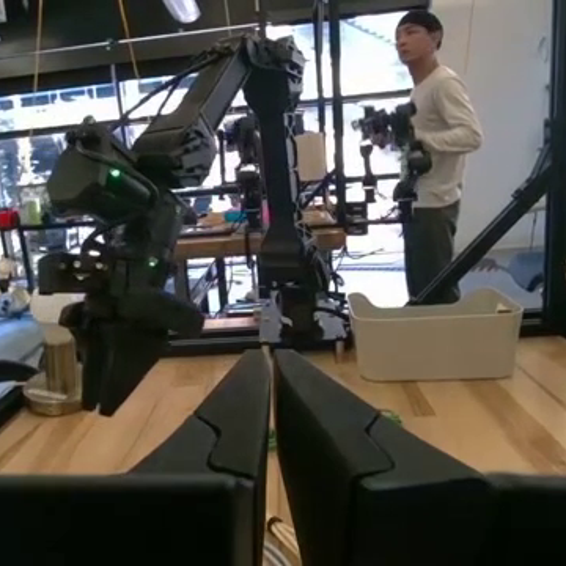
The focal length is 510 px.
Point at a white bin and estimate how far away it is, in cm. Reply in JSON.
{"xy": [444, 340], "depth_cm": 59.5}
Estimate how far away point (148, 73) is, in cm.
430.4
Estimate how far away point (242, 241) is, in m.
1.91
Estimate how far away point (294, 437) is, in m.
0.08
